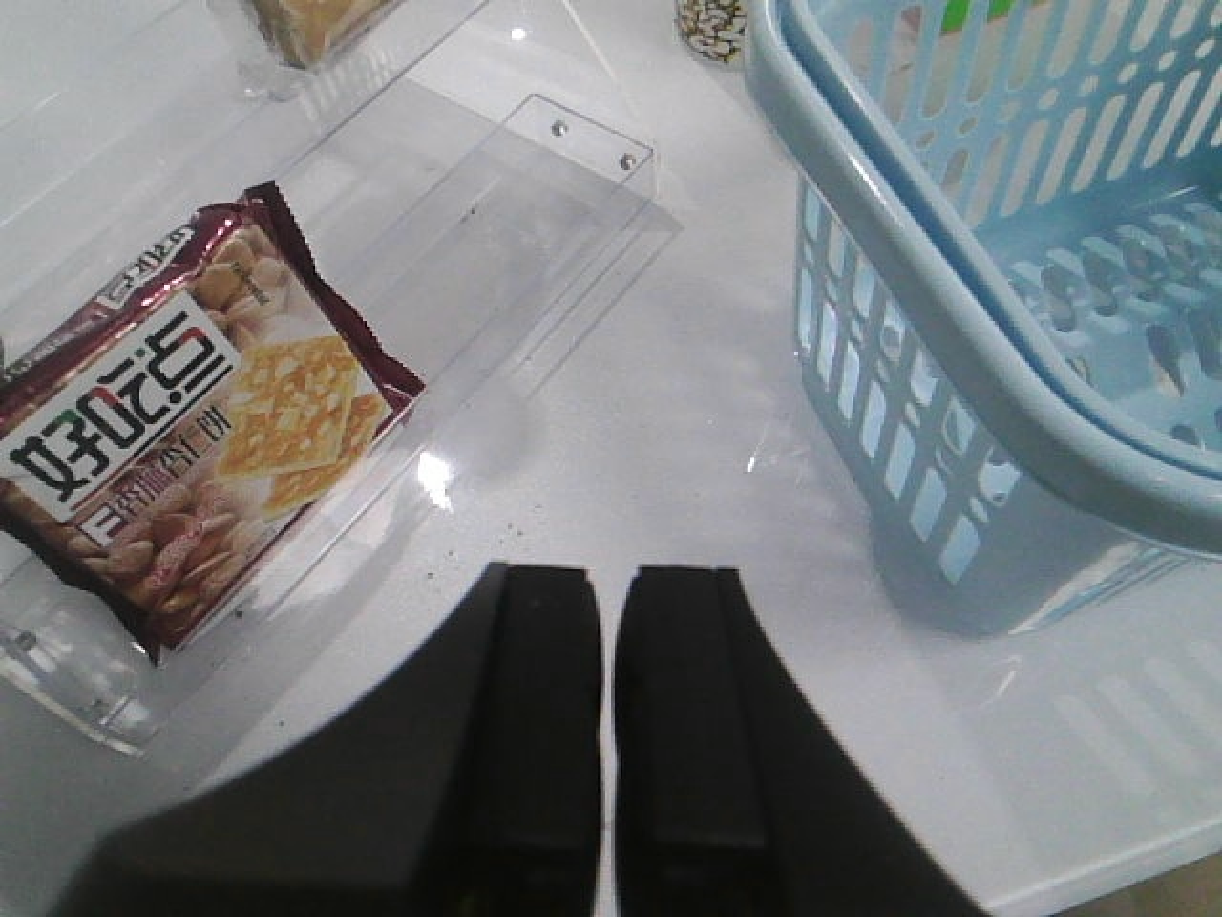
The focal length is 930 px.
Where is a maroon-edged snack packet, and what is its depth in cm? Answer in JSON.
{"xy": [214, 390], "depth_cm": 33.4}
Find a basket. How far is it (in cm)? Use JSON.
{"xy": [1012, 161], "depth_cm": 40.8}
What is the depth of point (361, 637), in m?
0.378
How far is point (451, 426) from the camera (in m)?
0.427
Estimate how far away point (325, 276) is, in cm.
47.8
